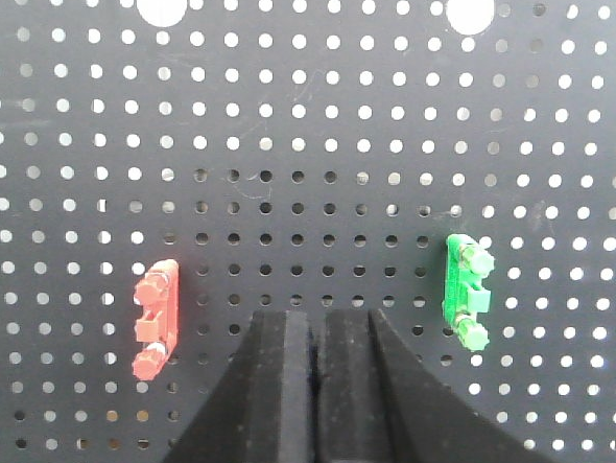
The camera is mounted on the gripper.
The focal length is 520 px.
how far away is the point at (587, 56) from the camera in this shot Somewhere near 10.1 in.
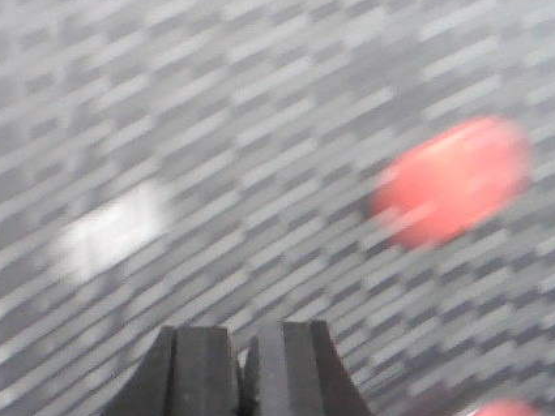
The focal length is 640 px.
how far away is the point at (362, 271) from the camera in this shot Somewhere near 10.3 in.
